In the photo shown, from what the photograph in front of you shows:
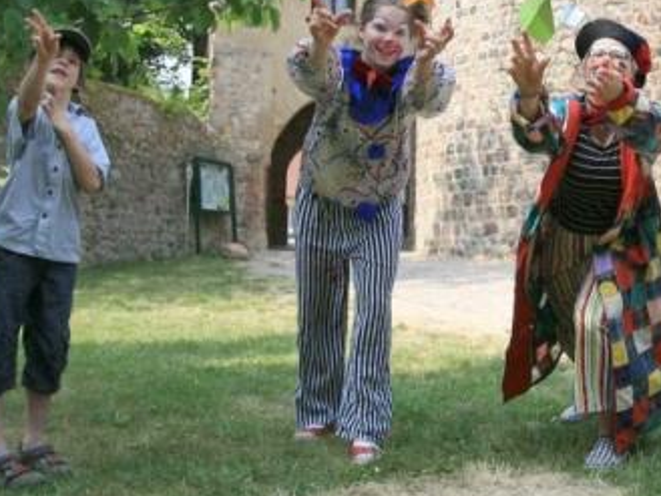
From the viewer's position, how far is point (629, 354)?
441cm

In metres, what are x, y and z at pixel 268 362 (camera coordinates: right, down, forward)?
(-0.42, 0.77, 7.35)

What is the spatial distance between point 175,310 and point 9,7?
7.11 m

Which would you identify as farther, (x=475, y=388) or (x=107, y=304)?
(x=107, y=304)

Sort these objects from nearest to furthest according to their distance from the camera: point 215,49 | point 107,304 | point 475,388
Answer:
point 475,388
point 107,304
point 215,49

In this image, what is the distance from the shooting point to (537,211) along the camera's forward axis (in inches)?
182

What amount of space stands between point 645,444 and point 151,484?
6.82ft

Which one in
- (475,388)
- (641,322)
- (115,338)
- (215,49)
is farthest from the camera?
(215,49)

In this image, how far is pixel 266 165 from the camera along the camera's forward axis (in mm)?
22027

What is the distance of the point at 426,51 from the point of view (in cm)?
427

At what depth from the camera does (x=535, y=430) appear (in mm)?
4916

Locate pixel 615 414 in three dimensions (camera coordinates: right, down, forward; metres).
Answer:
(1.11, 0.65, 4.35)

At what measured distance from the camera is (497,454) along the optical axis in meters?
4.44

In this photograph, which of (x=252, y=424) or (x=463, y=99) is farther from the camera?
(x=463, y=99)

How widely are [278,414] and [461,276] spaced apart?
10.7 meters

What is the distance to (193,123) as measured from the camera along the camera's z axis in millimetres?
20490

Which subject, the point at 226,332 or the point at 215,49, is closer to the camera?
the point at 226,332

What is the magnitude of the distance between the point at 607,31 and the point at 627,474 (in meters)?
1.71

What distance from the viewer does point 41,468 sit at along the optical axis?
4031 millimetres

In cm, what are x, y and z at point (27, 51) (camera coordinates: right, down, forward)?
(-132, -85, 467)

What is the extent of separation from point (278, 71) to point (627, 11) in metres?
7.47

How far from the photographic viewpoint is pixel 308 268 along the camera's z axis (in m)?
4.77

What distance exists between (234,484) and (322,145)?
147 cm
